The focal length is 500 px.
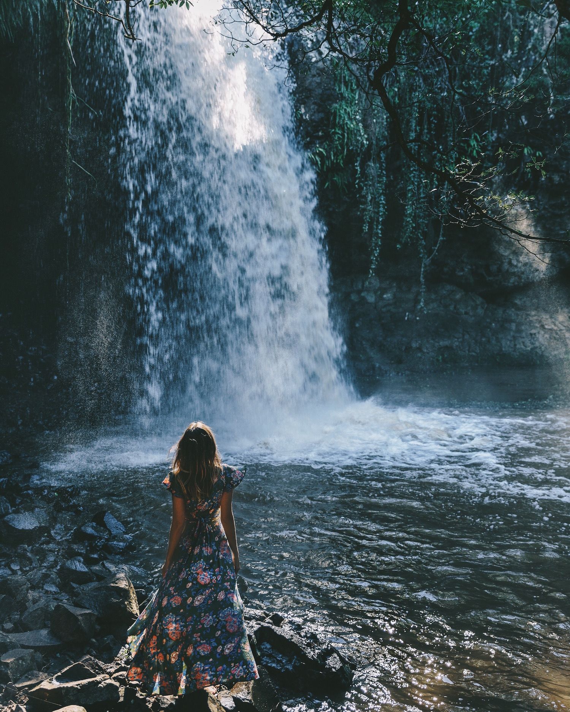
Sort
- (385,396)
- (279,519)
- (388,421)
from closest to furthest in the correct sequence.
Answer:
1. (279,519)
2. (388,421)
3. (385,396)

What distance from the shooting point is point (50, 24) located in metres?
9.72

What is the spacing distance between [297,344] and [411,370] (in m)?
3.41

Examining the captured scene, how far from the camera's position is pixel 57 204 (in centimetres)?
1086

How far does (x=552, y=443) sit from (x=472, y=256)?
6.68 meters

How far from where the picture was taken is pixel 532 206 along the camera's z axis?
12211 millimetres

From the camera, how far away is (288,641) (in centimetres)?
296

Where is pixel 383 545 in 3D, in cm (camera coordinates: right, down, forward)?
(91, 174, 459)

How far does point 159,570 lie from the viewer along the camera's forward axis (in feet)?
13.9

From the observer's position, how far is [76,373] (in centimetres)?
1109

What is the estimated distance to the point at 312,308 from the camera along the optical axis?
12055 millimetres

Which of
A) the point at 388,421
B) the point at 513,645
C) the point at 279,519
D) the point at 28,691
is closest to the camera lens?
the point at 28,691

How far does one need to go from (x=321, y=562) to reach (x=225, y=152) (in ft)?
31.5

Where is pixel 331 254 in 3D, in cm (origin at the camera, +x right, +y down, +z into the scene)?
(123, -268, 1321)

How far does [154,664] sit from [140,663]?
83 millimetres

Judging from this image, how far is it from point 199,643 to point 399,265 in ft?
39.3

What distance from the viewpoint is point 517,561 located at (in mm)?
4176

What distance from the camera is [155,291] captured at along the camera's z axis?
12.0m

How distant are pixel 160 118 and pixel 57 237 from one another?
11.3ft

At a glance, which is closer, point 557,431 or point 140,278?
point 557,431

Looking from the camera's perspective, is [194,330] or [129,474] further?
[194,330]

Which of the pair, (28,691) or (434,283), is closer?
(28,691)

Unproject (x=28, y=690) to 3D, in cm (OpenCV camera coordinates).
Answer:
(-137, 178, 267)
